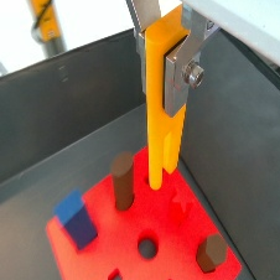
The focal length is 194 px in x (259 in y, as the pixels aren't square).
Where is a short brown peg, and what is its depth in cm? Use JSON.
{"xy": [212, 253], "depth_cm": 26.7}
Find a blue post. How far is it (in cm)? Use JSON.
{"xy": [77, 220], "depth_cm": 23.8}
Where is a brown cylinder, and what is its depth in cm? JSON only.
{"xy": [121, 181], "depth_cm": 26.4}
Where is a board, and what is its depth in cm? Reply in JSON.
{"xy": [186, 227], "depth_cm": 33.0}
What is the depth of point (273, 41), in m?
0.07
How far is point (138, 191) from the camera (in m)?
0.35
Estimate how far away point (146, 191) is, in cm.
35.3
